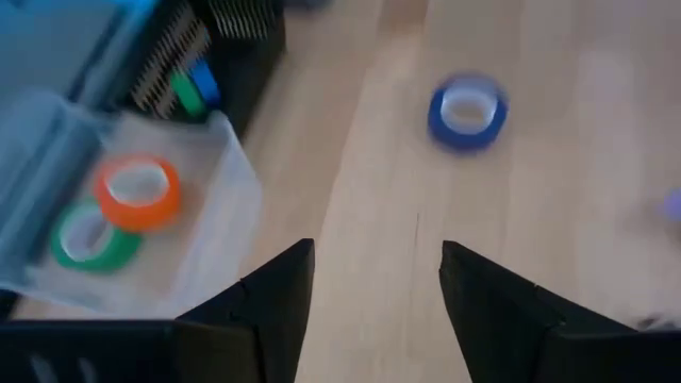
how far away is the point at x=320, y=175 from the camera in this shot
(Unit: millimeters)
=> I'd estimate 302 millimeters.
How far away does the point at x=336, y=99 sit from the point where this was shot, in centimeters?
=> Estimated at 33.1 centimeters.
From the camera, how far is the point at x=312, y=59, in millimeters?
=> Close to 355 millimeters.
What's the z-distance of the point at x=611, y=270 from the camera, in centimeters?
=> 24.3 centimeters, roughly.
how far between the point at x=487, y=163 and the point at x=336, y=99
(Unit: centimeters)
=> The distance is about 15.0 centimeters.
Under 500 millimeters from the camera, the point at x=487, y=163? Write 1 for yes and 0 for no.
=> 1
